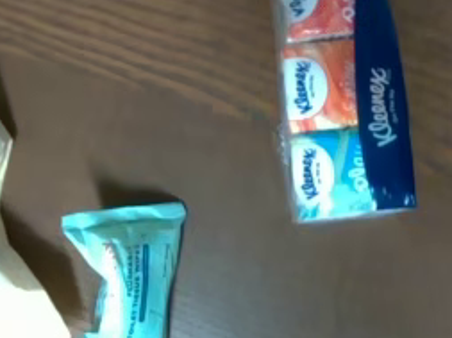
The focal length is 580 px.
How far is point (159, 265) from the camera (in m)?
0.382
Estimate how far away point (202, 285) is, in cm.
41.1
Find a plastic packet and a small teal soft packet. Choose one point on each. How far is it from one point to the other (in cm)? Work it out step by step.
Plastic packet: pixel (343, 131), depth ≈ 34.2 cm
Small teal soft packet: pixel (124, 238), depth ≈ 36.5 cm
Offset across the image ≈ 14.7 cm
Depth offset = 36.5 - 34.2 = 2.3 cm
Distance = sqrt(offset across the image^2 + depth offset^2) = sqrt(14.7^2 + 2.3^2) = 14.9 cm
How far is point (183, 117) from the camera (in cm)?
40.8
